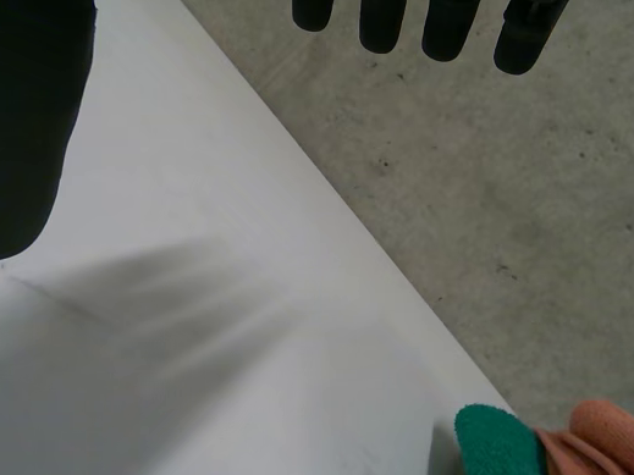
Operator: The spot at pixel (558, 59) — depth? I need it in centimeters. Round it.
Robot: 57 cm, roughly.
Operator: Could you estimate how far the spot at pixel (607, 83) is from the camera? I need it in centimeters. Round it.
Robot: I'd estimate 56 cm.
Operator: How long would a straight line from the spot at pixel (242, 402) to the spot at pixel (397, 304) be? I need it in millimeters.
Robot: That's roughly 333 mm.
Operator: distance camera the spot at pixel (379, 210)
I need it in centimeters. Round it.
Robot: Looks like 67 cm.
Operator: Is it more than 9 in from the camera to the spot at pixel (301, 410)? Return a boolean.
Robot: True
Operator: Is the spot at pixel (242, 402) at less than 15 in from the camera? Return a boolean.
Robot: True
